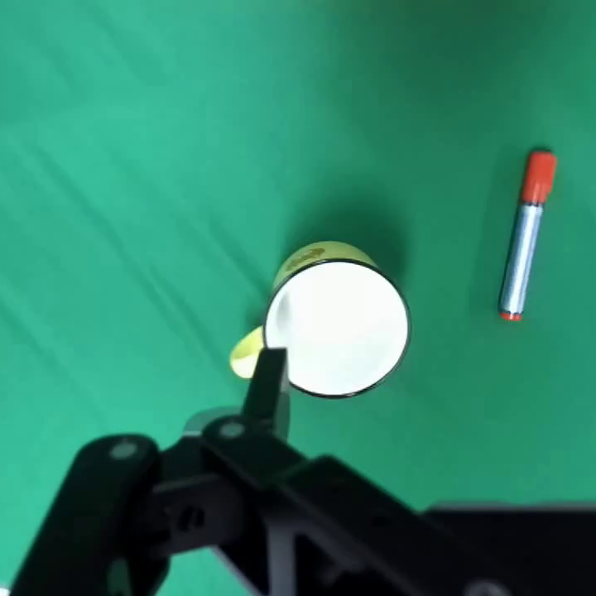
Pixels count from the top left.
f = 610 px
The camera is 18 inches above the tabletop.
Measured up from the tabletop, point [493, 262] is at 0 inches.
